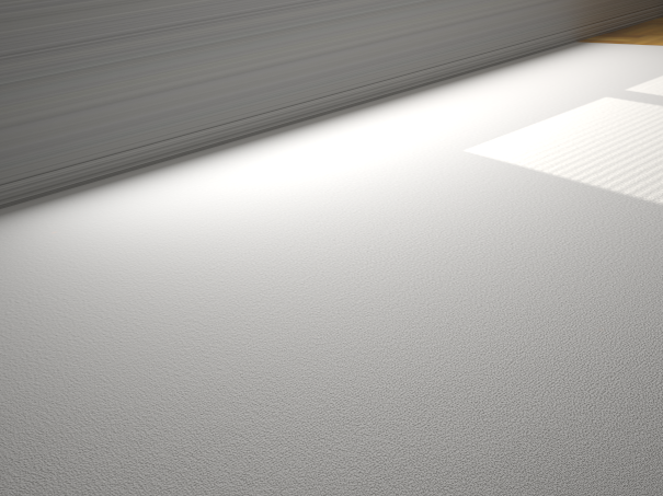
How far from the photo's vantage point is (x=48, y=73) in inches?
151

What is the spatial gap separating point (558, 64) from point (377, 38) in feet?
4.43

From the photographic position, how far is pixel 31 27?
3.74m

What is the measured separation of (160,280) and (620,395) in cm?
142

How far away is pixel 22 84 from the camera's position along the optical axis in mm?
3763

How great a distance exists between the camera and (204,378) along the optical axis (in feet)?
7.58

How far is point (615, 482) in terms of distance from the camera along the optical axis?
5.95 feet

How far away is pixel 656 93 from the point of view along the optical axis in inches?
194

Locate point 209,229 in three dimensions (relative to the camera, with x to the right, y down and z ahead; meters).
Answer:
(-0.42, -0.07, 3.37)

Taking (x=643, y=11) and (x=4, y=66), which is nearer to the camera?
(x=4, y=66)

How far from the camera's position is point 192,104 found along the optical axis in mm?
4389

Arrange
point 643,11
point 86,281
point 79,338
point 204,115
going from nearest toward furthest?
point 79,338
point 86,281
point 204,115
point 643,11

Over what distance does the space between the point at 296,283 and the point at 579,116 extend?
89.1 inches

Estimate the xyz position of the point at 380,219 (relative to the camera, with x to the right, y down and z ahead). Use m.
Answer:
(0.17, -0.10, 3.33)

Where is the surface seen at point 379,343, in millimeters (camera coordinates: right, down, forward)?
(119, 234, 2424)

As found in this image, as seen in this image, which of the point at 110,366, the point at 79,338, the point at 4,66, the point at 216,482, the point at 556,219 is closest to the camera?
the point at 216,482

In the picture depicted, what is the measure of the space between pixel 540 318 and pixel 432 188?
1.21m

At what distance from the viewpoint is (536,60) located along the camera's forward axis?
6104 millimetres

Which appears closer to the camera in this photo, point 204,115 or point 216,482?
point 216,482

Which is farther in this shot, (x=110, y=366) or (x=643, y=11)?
(x=643, y=11)

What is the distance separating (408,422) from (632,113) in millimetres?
2959

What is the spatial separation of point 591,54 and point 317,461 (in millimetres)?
4857

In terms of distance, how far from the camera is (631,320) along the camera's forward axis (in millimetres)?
2447
